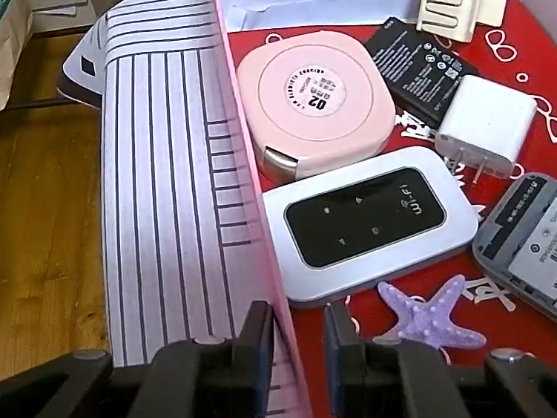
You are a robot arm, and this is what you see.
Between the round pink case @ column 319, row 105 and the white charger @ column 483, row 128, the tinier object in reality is the white charger.
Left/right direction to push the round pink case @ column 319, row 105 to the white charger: right.
